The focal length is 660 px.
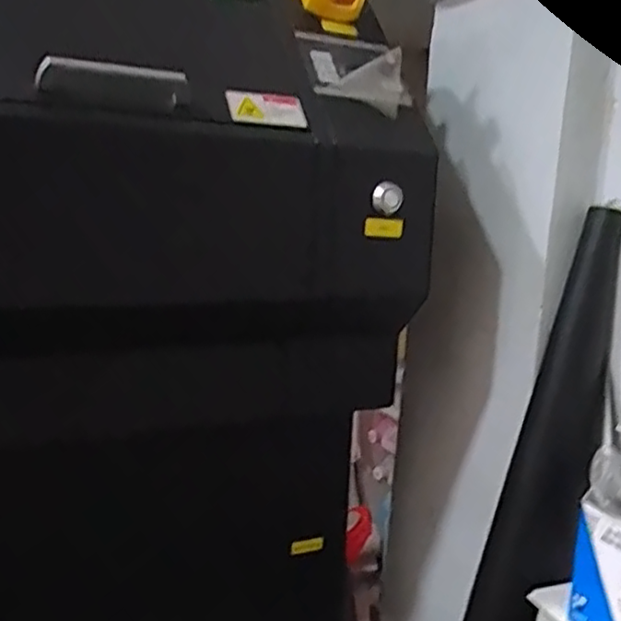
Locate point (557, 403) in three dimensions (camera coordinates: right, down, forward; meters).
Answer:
(0.260, 0.097, 0.695)

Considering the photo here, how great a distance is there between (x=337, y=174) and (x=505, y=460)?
0.37 m

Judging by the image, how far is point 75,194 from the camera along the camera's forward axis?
0.50m

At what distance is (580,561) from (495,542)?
12.7 centimetres

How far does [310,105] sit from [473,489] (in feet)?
1.55

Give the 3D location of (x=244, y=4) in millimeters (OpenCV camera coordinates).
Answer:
(-66, -308, 664)

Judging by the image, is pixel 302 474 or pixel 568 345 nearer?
pixel 568 345

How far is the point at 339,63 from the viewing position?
2.175ft

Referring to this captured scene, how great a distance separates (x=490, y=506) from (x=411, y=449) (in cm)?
22.4

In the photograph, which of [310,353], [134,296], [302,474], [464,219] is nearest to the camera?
[134,296]

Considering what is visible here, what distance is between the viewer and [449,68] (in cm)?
81.9

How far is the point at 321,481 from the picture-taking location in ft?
2.57

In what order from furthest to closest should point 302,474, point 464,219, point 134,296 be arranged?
point 464,219 → point 302,474 → point 134,296

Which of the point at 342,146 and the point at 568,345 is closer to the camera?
the point at 342,146

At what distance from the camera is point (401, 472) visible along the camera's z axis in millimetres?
962

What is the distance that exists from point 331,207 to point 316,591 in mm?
505

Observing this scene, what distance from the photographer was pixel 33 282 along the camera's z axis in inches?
20.11

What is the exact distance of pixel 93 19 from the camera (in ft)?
1.44

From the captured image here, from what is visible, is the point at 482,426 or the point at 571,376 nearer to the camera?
the point at 571,376

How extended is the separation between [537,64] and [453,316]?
0.34 metres

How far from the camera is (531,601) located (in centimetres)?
66.5

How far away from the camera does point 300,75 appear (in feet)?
2.10

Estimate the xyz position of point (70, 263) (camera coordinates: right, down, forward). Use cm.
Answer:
(-19.4, -3.8, 53.5)
